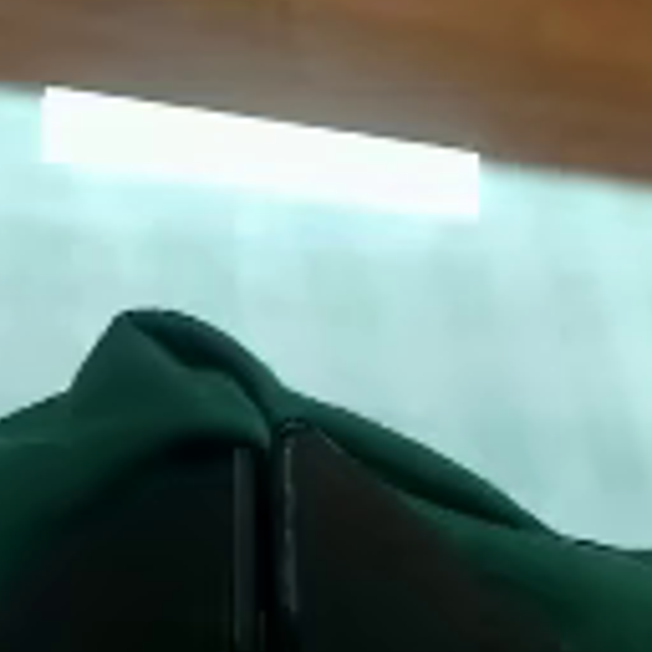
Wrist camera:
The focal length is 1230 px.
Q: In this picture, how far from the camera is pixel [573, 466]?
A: approximately 24.5 inches
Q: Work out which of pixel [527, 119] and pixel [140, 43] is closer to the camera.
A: pixel [140, 43]
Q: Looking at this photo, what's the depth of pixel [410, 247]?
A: approximately 24.1 inches
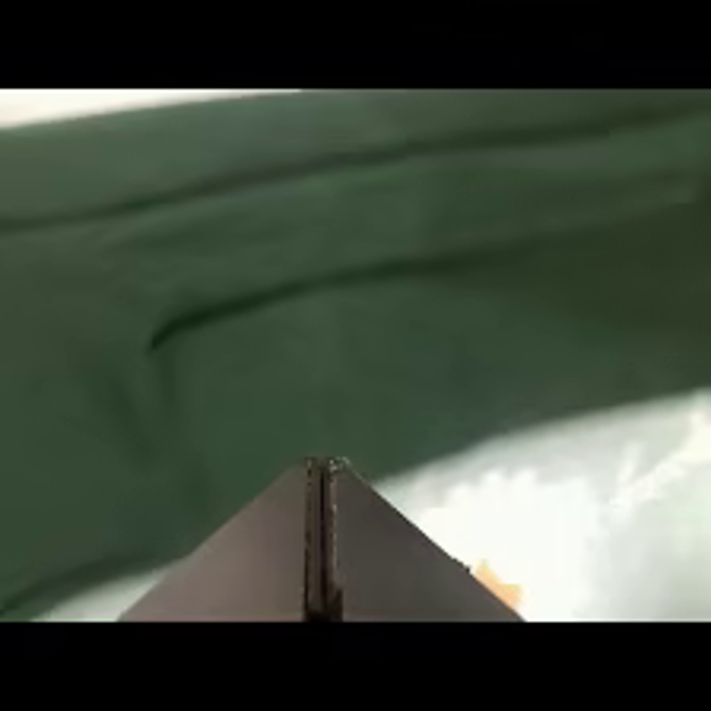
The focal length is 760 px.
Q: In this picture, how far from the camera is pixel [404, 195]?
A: approximately 14.2 inches
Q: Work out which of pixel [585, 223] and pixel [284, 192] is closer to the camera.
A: pixel [284, 192]
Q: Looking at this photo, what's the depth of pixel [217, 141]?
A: approximately 12.3 inches
